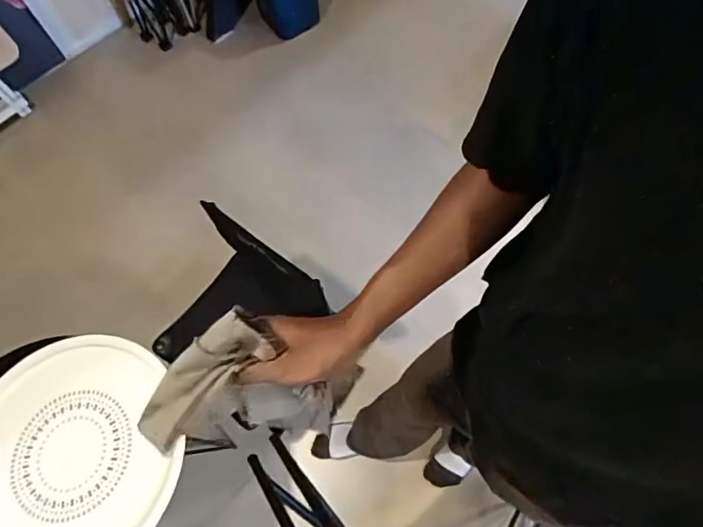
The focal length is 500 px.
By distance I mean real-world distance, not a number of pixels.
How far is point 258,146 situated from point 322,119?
28.7 cm

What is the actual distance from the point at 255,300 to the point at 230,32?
1353mm

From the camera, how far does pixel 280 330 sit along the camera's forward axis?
449 mm

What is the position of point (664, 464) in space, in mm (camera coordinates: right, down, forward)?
(354, 228, 537)

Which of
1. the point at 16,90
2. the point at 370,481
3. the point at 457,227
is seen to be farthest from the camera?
the point at 16,90

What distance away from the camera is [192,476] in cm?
100.9

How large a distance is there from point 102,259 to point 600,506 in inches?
77.90

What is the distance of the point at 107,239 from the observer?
6.631 ft

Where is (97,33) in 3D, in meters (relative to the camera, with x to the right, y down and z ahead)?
(-0.933, -0.850, 1.903)

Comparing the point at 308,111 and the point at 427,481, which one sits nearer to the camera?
the point at 427,481

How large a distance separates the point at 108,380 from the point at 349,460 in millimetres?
670

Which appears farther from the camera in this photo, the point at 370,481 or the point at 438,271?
the point at 370,481

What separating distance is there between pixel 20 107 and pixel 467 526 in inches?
80.92

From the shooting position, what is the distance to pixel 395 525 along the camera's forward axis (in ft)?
4.47

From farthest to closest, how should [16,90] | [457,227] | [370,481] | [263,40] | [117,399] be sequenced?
[263,40] → [16,90] → [370,481] → [117,399] → [457,227]

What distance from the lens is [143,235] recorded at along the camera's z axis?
2.07m

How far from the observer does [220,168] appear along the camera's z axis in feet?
6.73

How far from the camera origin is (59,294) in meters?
1.97

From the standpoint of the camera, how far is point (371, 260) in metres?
1.74

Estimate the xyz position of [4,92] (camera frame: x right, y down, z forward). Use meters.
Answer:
(-1.207, -0.599, 1.826)

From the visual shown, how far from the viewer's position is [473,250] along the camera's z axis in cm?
49.1

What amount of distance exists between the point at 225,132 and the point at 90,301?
2.813 ft

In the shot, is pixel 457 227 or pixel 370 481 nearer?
pixel 457 227
